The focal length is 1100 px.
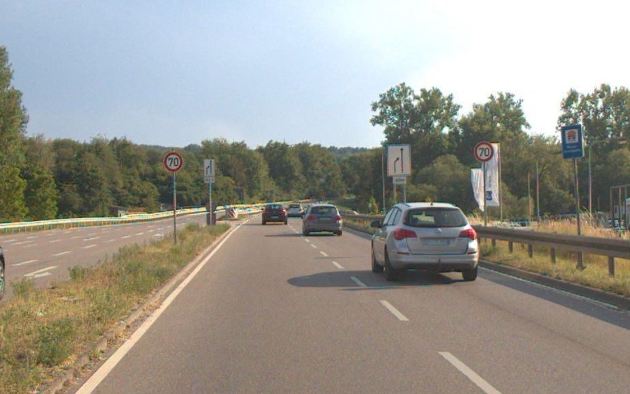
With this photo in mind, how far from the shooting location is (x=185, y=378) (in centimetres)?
975

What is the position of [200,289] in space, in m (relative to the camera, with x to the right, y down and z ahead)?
(-2.05, 1.58, 19.71)

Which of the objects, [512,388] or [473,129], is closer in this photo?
[512,388]

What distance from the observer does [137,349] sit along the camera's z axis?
11.7 meters

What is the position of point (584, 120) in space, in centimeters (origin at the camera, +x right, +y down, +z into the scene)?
(536, -145, 2208)

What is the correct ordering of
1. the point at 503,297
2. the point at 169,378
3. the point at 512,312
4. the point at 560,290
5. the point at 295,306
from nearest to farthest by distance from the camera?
the point at 169,378
the point at 512,312
the point at 295,306
the point at 503,297
the point at 560,290

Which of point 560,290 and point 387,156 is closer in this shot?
point 560,290

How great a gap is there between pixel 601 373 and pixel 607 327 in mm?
3985

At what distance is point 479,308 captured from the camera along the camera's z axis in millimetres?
16215

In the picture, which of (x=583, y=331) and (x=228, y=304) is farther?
(x=228, y=304)

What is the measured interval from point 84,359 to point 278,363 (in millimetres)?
1840

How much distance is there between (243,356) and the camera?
1115 centimetres

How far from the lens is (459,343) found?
12181 mm

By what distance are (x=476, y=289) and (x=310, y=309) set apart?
4.49 metres

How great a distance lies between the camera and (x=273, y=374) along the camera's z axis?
10.1 meters

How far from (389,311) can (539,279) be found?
22.6ft

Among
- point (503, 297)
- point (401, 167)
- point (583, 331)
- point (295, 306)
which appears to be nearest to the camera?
point (583, 331)

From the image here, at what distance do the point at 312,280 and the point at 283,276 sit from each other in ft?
4.81

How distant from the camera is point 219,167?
195 feet

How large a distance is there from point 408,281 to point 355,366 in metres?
11.3

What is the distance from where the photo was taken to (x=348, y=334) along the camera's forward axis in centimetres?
1323

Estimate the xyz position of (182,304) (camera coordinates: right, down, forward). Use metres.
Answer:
(-2.03, 1.57, 16.82)

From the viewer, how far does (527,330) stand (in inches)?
532
